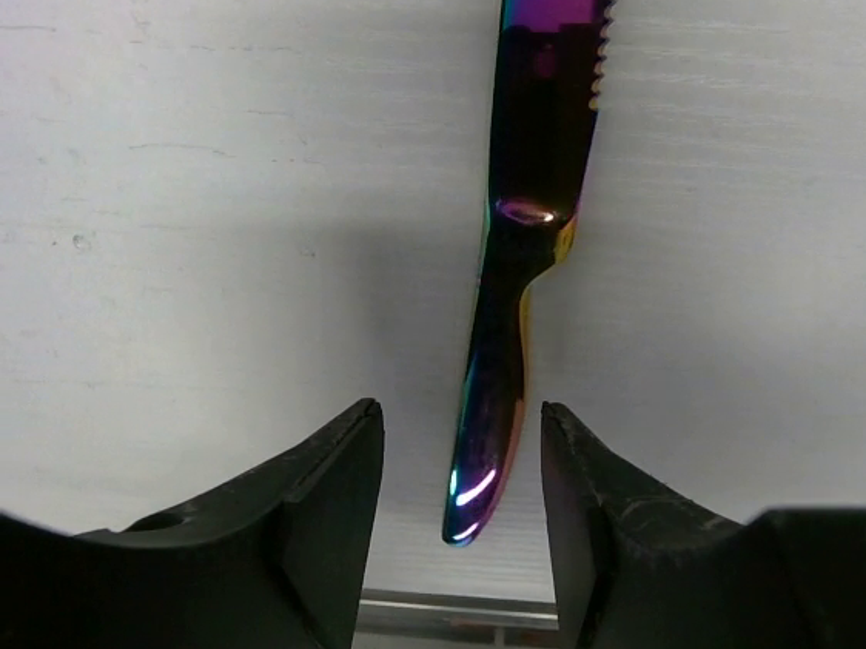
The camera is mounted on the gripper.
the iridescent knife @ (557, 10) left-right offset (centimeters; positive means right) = +1.8
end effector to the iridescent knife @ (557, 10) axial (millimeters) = 27
